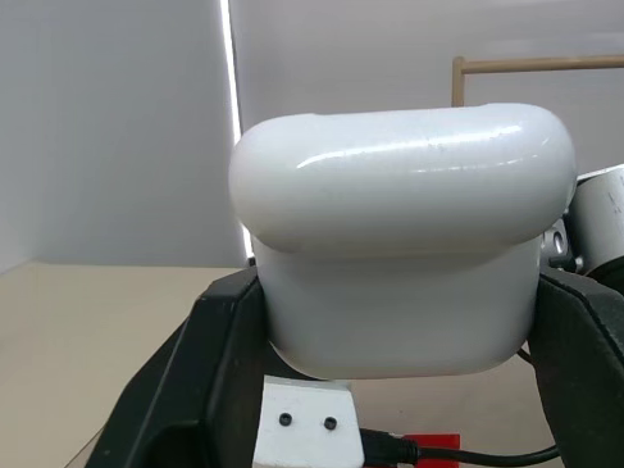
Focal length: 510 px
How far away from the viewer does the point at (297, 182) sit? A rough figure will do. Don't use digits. Seven centimetres.
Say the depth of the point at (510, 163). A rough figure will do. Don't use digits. Seven centimetres.
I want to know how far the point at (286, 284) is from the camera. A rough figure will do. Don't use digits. Nine centimetres.
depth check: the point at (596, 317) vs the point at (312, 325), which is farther The point at (312, 325).
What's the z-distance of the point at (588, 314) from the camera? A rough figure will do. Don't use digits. Seven centimetres.
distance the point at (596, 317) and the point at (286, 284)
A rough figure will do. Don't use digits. Five centimetres.
